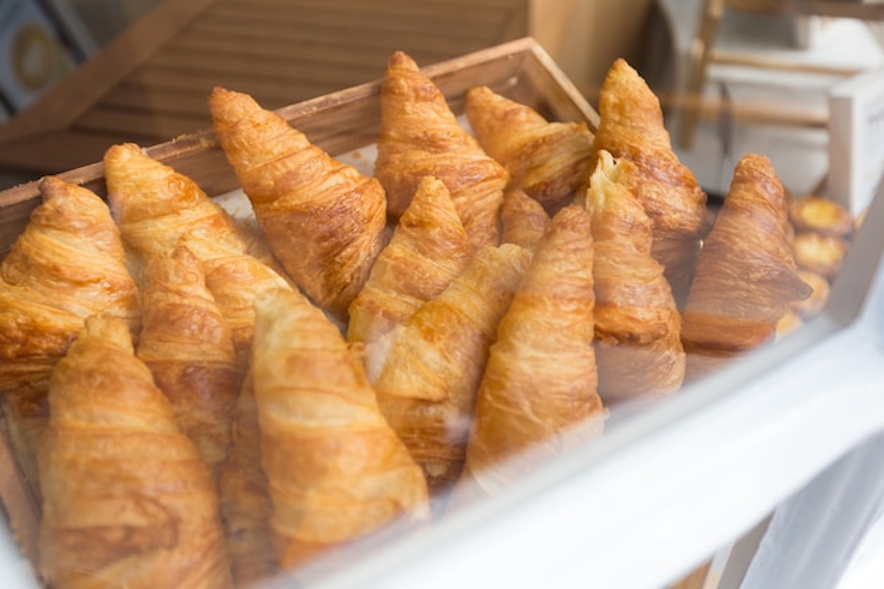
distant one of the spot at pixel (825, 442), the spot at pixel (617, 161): the spot at pixel (617, 161)
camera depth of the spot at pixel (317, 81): 0.613 m
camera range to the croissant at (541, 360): 0.477 m
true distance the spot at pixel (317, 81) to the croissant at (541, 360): 0.218 m
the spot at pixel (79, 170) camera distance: 0.545 m
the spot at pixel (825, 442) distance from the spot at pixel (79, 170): 0.342 m
